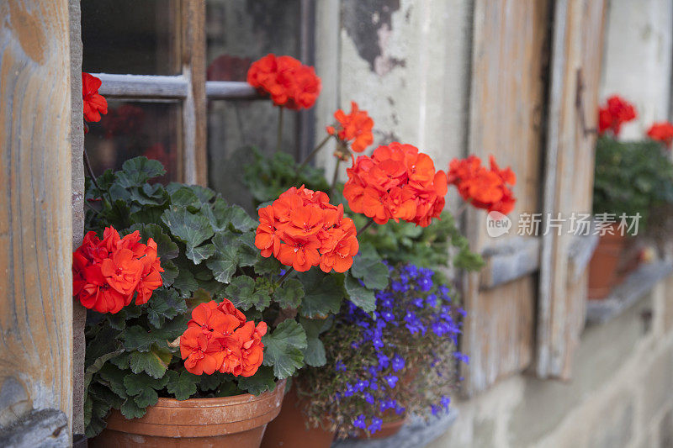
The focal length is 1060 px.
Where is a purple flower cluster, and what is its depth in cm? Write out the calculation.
Pixel: (375, 339)
Endpoints: (353, 426), (431, 270)
Span in pixels = sqrt((431 - 353)^2 + (426 - 270)^2) = 174 px
Actual span: about 22.5 cm
Depth = focal length * actual span / span in pixels = 1060 * 22.5 / 174 = 137.1 cm
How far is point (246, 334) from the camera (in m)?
1.08
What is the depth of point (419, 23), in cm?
160.1
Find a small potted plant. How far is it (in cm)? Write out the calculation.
Pixel: (204, 304)
Endpoints: (85, 405), (327, 198)
Span in pixels = sqrt((327 - 85)^2 + (405 - 198)^2) = 318 px
Actual span: about 34.3 cm
Depth = focal length * actual span / span in pixels = 1060 * 34.3 / 318 = 114.3 cm
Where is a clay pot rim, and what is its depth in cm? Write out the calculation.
Pixel: (214, 400)
Endpoints: (154, 407), (285, 380)
Span in pixels = sqrt((285 - 154)^2 + (407 - 380)^2) = 134 px
Actual span: about 14.3 cm
Depth = focal length * actual span / span in pixels = 1060 * 14.3 / 134 = 113.1 cm
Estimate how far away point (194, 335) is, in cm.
107.6
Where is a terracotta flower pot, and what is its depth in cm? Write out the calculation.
Pixel: (605, 265)
Endpoints: (595, 299), (615, 229)
Span in pixels = sqrt((615 - 595)^2 + (299 - 229)^2) = 73 px
Actual span: about 17.2 cm
Depth = focal length * actual span / span in pixels = 1060 * 17.2 / 73 = 249.8 cm
